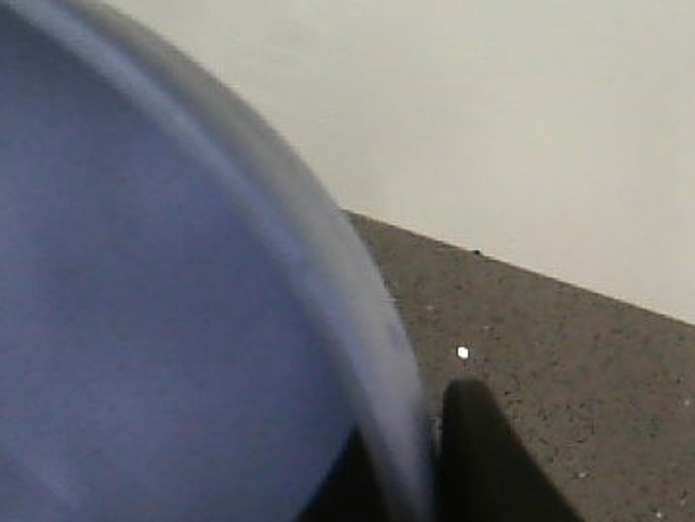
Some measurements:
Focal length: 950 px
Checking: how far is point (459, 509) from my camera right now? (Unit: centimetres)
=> 8.9
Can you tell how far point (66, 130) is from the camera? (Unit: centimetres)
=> 12.8
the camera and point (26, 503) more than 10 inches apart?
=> No.
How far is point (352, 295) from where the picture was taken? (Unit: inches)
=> 4.2
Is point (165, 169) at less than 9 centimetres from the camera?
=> No.
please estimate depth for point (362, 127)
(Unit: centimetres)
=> 42.7
